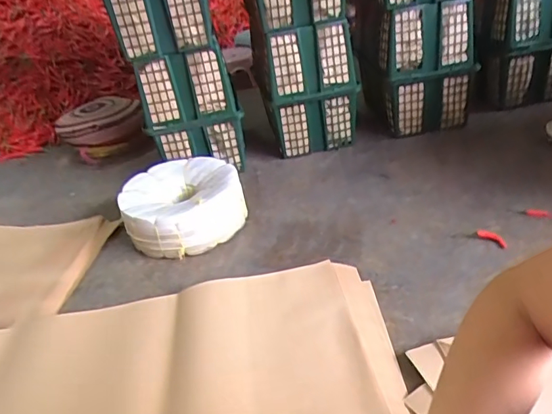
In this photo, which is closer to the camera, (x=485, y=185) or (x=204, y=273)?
(x=204, y=273)

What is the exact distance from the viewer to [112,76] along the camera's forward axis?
106.26 inches

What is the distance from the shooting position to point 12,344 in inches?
41.90

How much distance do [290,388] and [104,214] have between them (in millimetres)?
1011

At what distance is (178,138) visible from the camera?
64.75 inches

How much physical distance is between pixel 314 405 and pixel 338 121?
1197 millimetres

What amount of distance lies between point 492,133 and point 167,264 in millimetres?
1208

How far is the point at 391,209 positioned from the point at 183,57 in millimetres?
788

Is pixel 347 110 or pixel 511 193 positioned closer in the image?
pixel 511 193

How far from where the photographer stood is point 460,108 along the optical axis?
5.976ft

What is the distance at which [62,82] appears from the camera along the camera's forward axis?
2581mm

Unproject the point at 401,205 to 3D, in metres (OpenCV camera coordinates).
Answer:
(0.363, -0.005, 1.430)

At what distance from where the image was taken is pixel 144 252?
4.459 ft

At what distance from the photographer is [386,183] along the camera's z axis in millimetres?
1542

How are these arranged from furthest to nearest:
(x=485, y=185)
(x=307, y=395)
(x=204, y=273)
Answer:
1. (x=485, y=185)
2. (x=204, y=273)
3. (x=307, y=395)

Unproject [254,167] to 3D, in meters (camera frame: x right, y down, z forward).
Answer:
(-0.077, -0.143, 1.777)

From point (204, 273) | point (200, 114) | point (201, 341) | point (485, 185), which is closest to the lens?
point (201, 341)

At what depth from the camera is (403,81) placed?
174.5 cm

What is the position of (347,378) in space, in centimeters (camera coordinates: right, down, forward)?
(12.6, 30.2, 86.9)

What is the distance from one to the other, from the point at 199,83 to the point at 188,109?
0.090m

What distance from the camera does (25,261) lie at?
4.481 feet

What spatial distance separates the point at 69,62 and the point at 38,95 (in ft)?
0.841

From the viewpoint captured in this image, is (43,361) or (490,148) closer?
(43,361)
